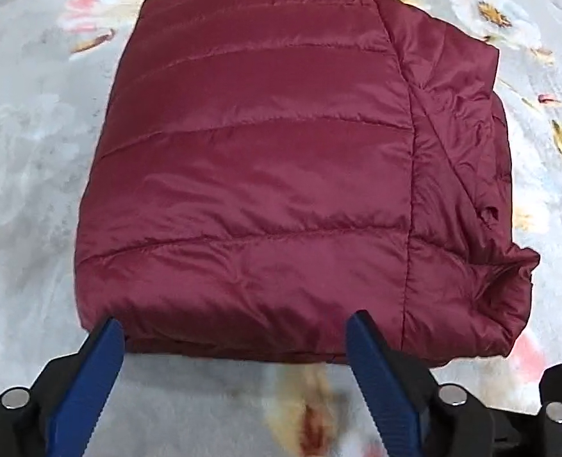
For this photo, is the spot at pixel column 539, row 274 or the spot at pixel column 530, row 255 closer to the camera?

the spot at pixel column 530, row 255

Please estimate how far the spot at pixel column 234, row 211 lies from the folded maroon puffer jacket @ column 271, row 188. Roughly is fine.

2 cm

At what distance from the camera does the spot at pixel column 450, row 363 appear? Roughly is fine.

22 cm

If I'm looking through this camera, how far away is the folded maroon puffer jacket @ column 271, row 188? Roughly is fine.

18 cm

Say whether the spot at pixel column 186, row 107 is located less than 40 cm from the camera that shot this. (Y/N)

Y

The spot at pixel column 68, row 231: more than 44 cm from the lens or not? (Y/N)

N

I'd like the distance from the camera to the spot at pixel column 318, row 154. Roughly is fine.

18 cm

